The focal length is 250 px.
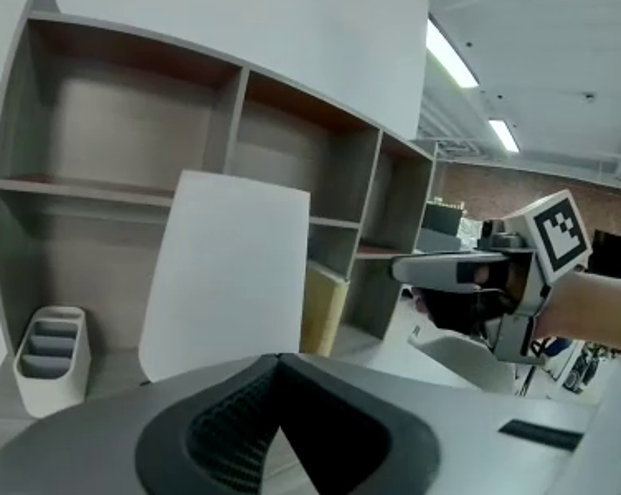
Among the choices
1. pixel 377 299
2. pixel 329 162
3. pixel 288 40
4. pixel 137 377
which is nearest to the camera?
pixel 137 377

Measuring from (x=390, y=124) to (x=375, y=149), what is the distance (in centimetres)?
28.8

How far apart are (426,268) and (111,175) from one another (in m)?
0.470

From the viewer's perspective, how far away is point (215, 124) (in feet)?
1.243

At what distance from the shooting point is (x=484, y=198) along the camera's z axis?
4778 millimetres

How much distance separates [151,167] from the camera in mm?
367

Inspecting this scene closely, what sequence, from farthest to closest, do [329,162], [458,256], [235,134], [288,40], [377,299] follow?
[377,299]
[329,162]
[288,40]
[235,134]
[458,256]

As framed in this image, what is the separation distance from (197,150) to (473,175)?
601.5 centimetres

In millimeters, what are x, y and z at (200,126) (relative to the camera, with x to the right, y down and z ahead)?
(-198, -227, 401)

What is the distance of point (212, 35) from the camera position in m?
0.347

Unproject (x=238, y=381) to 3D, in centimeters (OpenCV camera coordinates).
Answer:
(-2.5, 4.9, 8.2)

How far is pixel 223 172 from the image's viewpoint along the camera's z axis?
0.339 meters

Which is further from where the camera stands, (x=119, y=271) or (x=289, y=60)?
(x=289, y=60)

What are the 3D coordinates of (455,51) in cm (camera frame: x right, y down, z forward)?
(128.1, -161.2, 166.4)

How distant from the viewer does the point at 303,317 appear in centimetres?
58.4

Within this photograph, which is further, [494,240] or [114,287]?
[114,287]

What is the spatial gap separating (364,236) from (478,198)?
5.431m

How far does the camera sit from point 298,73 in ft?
1.578

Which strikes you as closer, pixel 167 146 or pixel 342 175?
pixel 167 146

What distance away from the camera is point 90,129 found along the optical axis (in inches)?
11.19

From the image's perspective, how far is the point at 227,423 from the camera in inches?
2.74

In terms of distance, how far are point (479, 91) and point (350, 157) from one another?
3751mm

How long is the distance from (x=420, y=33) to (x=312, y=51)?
1.812 feet
